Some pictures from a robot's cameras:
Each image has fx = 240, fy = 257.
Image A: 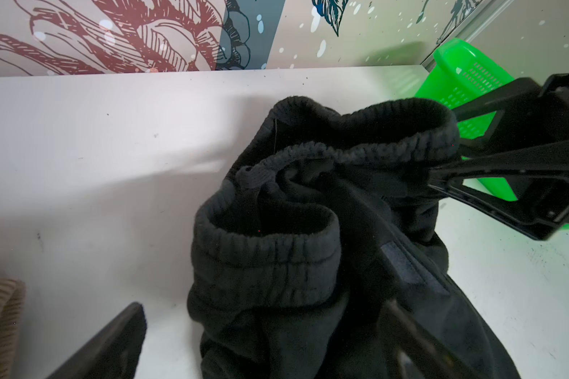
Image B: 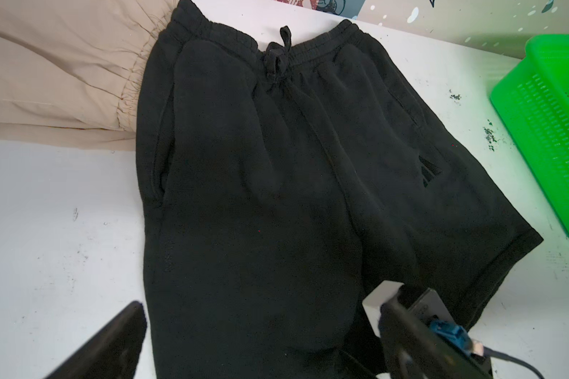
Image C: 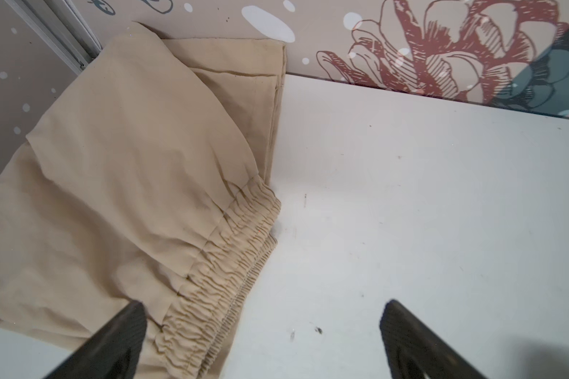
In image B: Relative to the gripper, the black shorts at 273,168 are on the right.
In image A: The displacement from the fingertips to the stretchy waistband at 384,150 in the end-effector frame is 9.3 centimetres right, 2.1 centimetres up and 10.4 centimetres forward.
